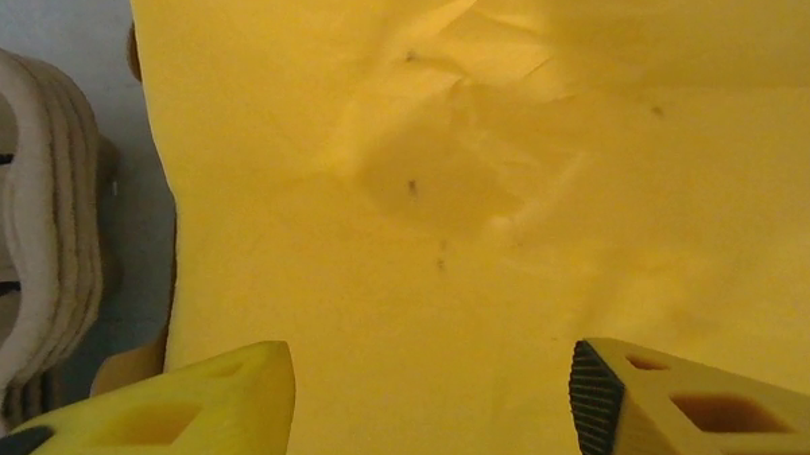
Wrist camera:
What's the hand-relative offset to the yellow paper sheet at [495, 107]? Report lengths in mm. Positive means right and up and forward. [18, 22, 76]
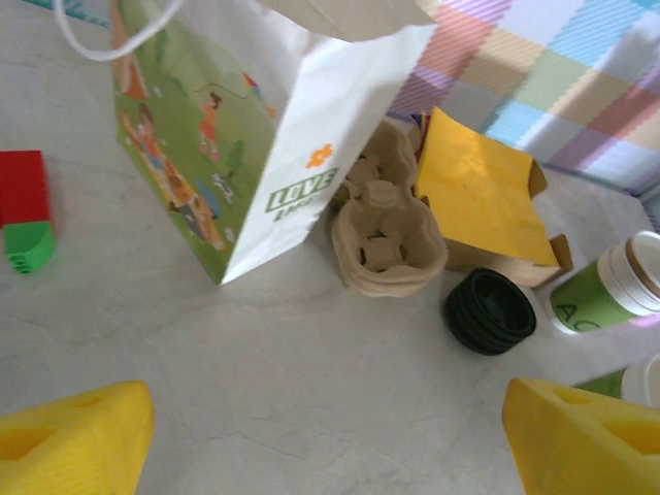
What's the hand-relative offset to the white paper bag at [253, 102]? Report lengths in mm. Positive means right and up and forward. [-42, 45, 184]
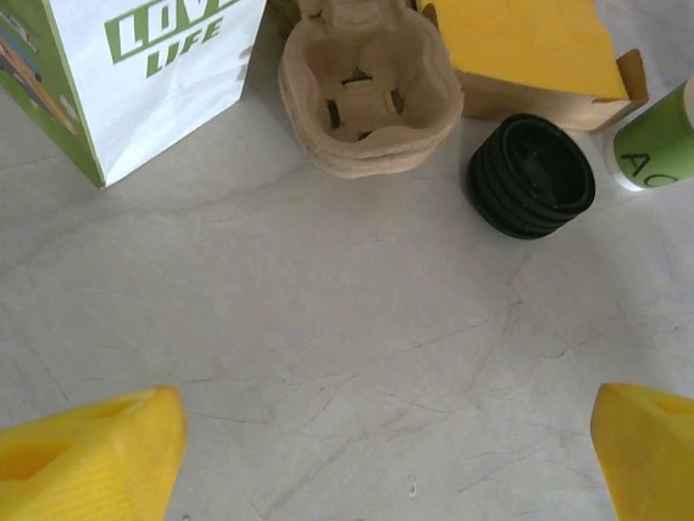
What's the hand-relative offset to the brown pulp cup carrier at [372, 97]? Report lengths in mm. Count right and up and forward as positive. [-8, 8, 277]
